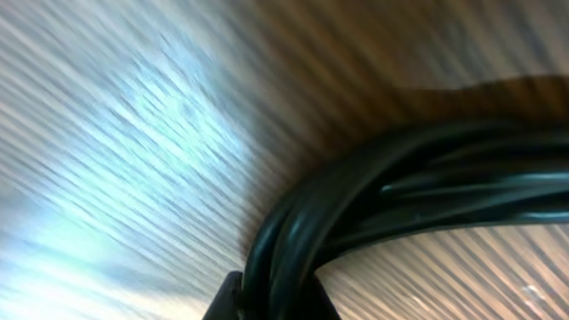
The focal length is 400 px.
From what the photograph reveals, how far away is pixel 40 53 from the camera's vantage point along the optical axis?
72 millimetres

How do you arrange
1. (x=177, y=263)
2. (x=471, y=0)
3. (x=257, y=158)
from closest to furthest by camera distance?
(x=471, y=0), (x=257, y=158), (x=177, y=263)

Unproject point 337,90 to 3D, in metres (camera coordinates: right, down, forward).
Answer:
(0.010, -0.013, 0.071)

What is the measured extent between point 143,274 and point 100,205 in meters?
0.027

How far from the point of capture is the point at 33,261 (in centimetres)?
11.4

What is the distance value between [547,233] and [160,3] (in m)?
0.091

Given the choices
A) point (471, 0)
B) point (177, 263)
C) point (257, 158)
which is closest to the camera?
point (471, 0)

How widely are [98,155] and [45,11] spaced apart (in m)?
0.031

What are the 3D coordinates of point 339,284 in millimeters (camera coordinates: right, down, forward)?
(14, 33, 105)

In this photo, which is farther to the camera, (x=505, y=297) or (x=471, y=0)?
(x=505, y=297)

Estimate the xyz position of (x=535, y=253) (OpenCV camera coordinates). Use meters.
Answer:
(0.057, 0.021, 0.090)

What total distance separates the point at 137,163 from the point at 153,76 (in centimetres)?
2.2

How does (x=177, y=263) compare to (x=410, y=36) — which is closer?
(x=410, y=36)

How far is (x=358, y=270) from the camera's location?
0.330 ft

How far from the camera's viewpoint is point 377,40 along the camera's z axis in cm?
6.5

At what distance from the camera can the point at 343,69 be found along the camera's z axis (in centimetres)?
6.8

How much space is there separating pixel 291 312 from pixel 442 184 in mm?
43

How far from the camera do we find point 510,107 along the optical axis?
7.0cm

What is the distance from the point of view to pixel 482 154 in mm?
72

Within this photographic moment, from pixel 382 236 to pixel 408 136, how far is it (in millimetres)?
23

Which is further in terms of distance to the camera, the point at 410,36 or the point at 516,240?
the point at 516,240

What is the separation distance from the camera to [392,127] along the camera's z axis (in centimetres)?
7.4

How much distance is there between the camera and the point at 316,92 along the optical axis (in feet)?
0.234
